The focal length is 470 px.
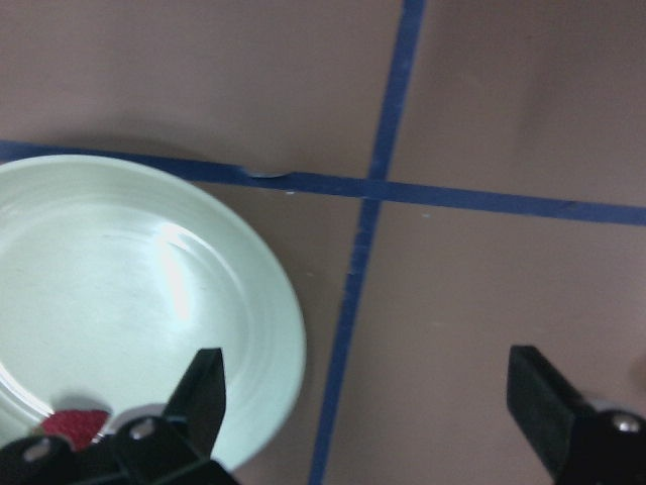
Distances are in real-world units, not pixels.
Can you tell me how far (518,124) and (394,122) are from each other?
0.187 ft

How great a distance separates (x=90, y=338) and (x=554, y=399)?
8.81 inches

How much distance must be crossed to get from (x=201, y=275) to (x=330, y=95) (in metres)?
0.106

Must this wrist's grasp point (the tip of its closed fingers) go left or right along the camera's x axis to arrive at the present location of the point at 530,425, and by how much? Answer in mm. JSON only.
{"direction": "right", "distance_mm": 42}

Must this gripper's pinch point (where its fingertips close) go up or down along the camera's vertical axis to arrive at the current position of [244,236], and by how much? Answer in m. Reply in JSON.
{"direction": "up", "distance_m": 0.041}

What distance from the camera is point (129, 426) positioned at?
0.098m

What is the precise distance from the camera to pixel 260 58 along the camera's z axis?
0.201 meters

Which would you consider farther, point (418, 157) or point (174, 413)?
point (418, 157)

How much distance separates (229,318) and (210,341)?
0.018m

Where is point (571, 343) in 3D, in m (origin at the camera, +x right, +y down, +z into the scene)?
(0.135, 0.057, 0.265)

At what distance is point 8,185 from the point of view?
207 mm

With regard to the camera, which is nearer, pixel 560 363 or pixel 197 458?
pixel 197 458

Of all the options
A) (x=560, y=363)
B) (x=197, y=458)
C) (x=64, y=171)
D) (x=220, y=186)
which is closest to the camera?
(x=197, y=458)

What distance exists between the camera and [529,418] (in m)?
0.128

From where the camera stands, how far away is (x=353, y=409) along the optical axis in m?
0.277

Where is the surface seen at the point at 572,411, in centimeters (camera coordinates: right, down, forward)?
(5.5, 3.9, 10.7)

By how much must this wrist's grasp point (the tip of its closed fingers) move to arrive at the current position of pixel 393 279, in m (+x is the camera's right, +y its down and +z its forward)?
(0.021, -0.019, 0.085)

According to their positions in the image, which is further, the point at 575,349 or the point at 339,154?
the point at 575,349

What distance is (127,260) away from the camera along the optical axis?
228 mm

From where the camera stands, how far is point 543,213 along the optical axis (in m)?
0.233

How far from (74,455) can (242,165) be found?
0.144 m

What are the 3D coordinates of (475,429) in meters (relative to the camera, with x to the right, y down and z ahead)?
(0.089, 0.116, 0.288)

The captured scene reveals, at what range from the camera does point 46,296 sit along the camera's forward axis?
23.1 cm

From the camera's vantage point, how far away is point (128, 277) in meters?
0.232

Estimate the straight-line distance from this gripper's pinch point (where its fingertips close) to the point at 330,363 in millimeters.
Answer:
107

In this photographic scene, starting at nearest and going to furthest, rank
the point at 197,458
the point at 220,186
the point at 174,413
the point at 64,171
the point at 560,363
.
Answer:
the point at 197,458
the point at 174,413
the point at 64,171
the point at 220,186
the point at 560,363

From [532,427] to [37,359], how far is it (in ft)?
0.777
